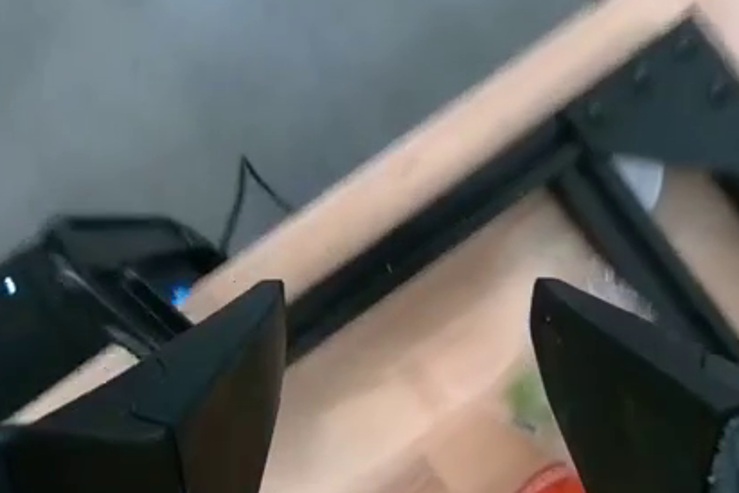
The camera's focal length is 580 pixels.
Left or right of the gripper: the black frame rail?
Right.
The black frame rail: how far in front of the fingers, along the direction the hand points?
Approximately 0.114 m.
Operator here: in the gripper camera, should I jog up or down to aim at the black frame rail?
Up.
